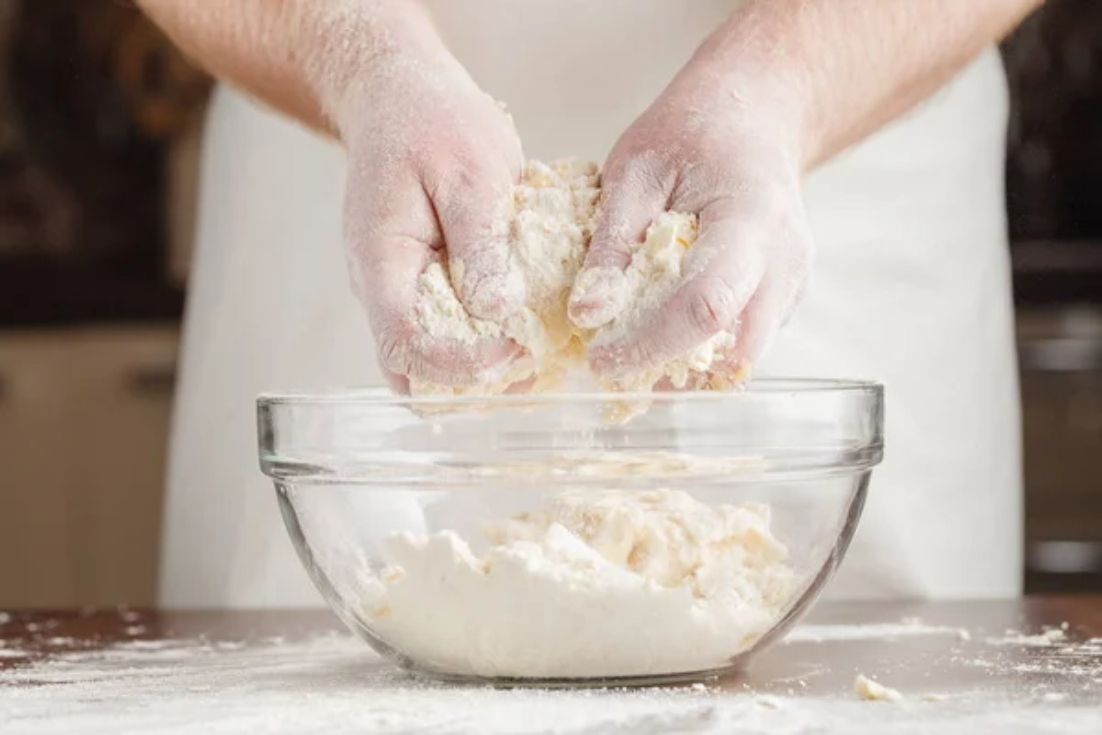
### Calculate the distance from the bowl rim at [555, 399] to the bowl base at [575, 680].
(A) 20 centimeters
(B) 11 centimeters
B

### distance from camera to point [375, 289]?
(A) 35 centimeters
(B) 157 centimeters
(C) 95 centimeters
(D) 58 centimeters
C

### Could you estimate how far the bowl rim is from the camera?
(A) 41 centimeters
(B) 91 centimeters
B

### How do point [854, 33] and point [412, 473] compare, which is closer to the camera?
(A) point [412, 473]
(B) point [854, 33]
A

